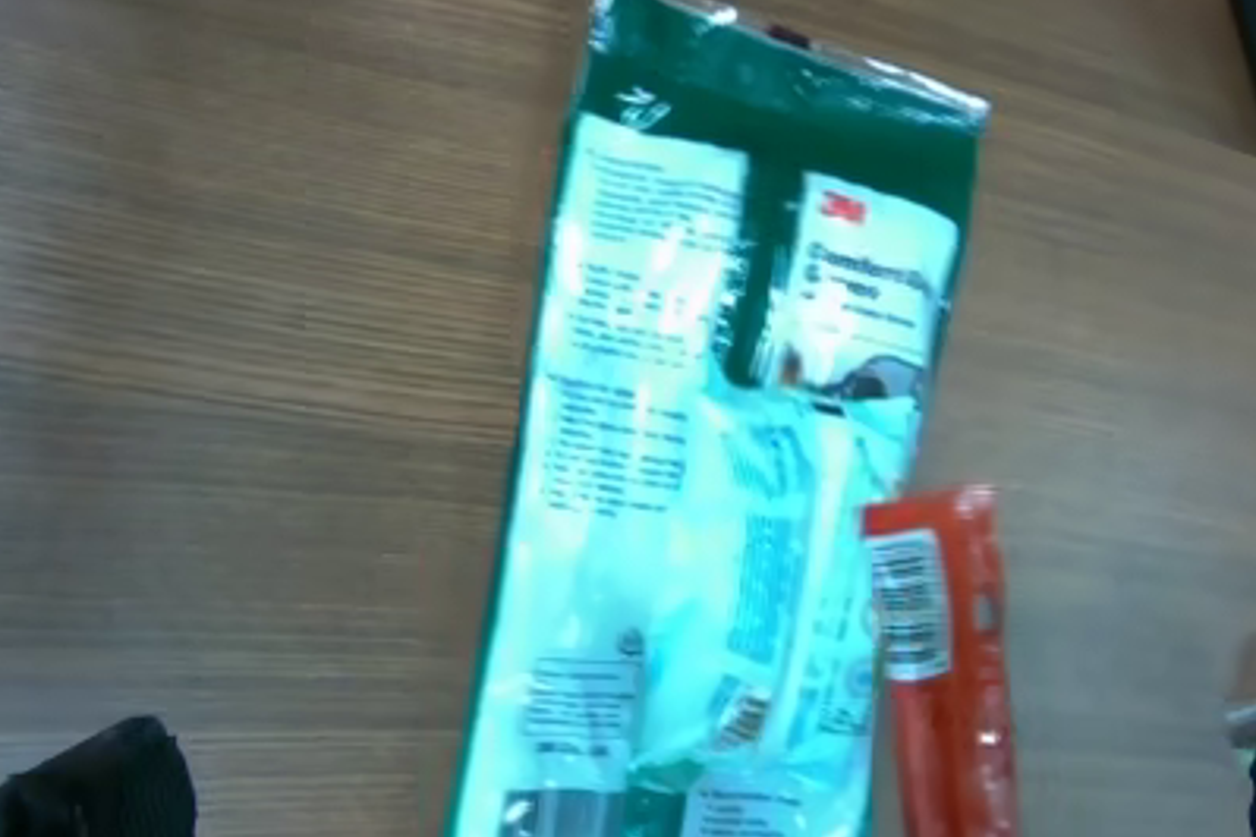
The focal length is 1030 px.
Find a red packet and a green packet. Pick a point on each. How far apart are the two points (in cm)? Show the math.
Red packet: at (952, 756), depth ≈ 23.4 cm
Green packet: at (722, 473), depth ≈ 28.0 cm
Difference in the image plane ≈ 8.1 cm
Depth difference = 28.0 − 23.4 = 4.6 cm
Straight-line distance = √(difference in the image plane² + depth difference²) = √(8.1² + 4.6²) = 9.3 cm
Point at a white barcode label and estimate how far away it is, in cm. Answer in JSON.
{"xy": [911, 608], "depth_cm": 23.3}
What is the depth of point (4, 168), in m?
0.260
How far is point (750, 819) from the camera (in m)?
0.316
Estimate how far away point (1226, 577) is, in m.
0.391
